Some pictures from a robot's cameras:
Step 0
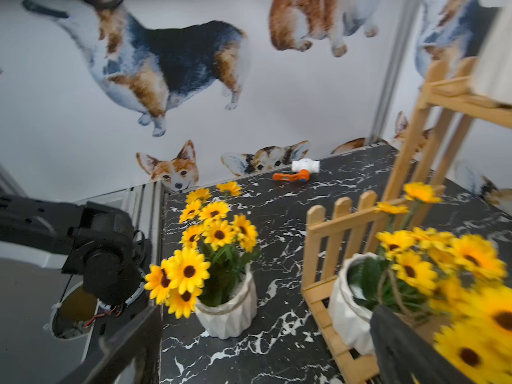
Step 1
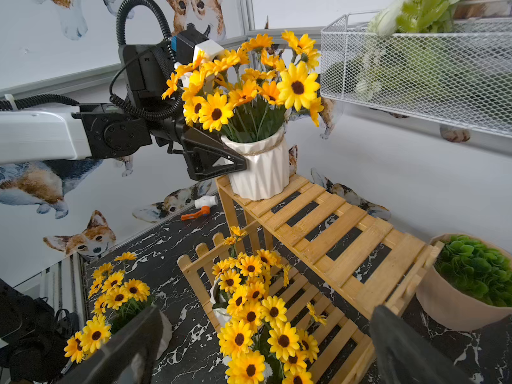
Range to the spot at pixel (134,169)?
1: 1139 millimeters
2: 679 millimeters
2
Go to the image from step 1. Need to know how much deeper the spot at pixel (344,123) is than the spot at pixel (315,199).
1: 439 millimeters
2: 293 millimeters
2
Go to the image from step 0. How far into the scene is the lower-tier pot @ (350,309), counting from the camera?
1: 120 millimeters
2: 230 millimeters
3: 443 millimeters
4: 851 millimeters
2
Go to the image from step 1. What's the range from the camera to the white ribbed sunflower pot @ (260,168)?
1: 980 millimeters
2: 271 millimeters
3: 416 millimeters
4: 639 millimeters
2
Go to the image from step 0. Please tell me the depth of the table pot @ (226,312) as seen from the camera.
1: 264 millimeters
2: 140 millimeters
1
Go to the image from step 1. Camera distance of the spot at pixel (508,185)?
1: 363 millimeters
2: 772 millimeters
1
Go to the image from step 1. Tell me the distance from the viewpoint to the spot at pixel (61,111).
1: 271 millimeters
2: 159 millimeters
1
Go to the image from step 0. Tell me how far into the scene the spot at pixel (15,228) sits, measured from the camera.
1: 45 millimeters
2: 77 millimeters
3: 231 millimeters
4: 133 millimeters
3
